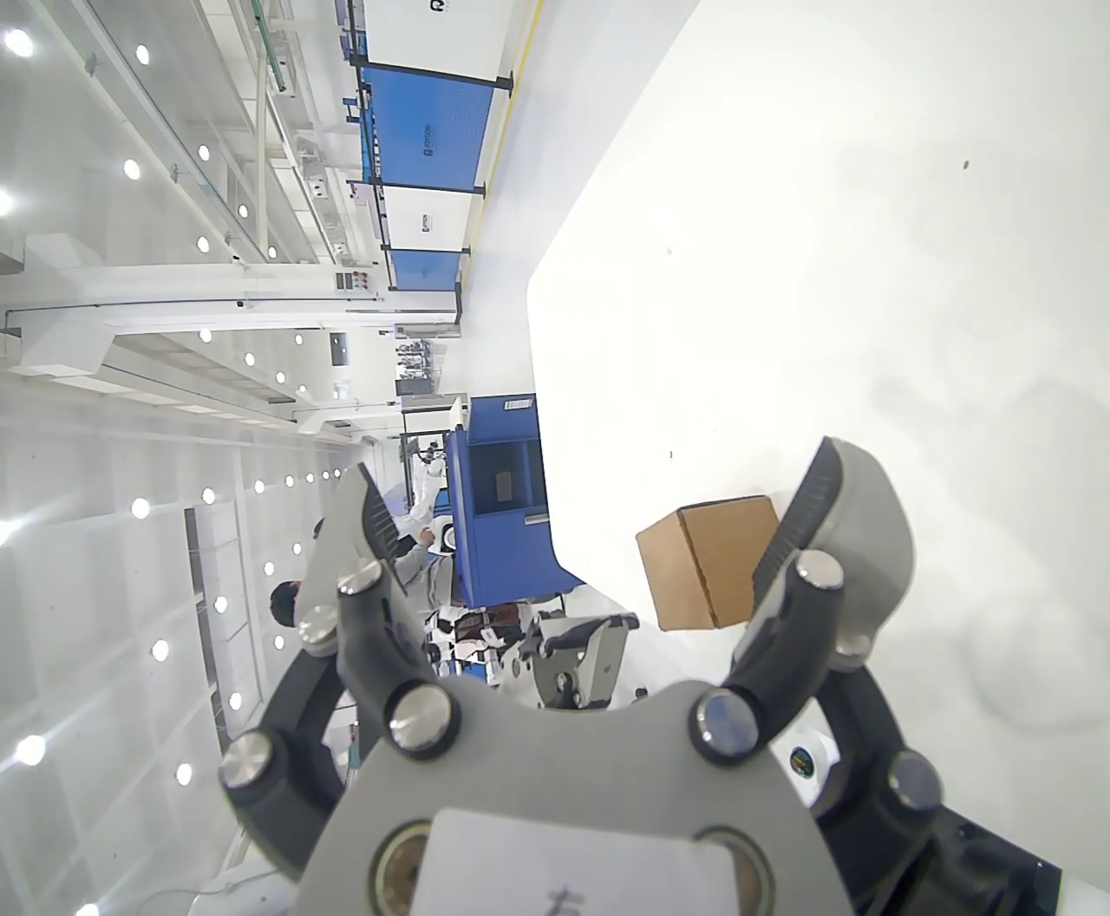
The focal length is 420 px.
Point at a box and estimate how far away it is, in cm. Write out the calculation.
Position in the image: (707, 564)
Edge pixels: (701, 503), (725, 627)
Size in the image = sqrt((725 - 701)^2 + (627 - 503)^2) = 126 px
True size: about 8.5 cm
Distance from the camera = focal length * true size / size in the image = 420 * 8.5 / 126 = 28.3 cm
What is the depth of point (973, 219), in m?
0.193
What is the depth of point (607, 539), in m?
0.606
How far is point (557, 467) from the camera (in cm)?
78.8
